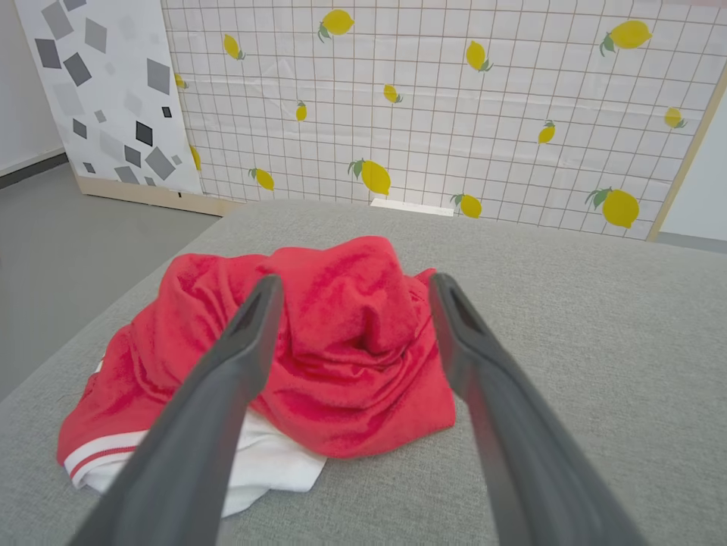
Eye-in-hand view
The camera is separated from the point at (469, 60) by 79.5 cm.
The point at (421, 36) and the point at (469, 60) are 11.6 cm apart.
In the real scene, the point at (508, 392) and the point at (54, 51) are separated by 150.5 cm, point to point.
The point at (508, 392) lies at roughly 7.3 cm from the camera.
